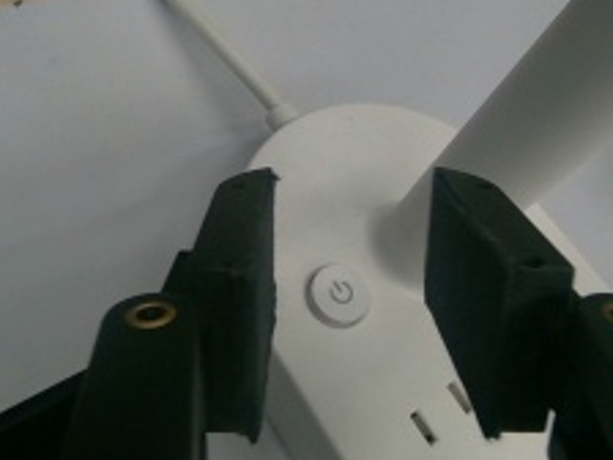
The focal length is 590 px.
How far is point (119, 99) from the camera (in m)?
0.195
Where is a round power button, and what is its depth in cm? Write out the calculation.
Pixel: (335, 291)
Opposite edges: (314, 273), (361, 320)
Size in the image = sqrt((361 - 314)**2 + (320 - 273)**2) = 66 px
Physical size ~ 1.6 cm
Distance = focal length * physical size / size in the image = 590 * 1.6 / 66 = 14.3 cm
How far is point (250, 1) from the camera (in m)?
0.236
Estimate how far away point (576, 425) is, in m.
0.067
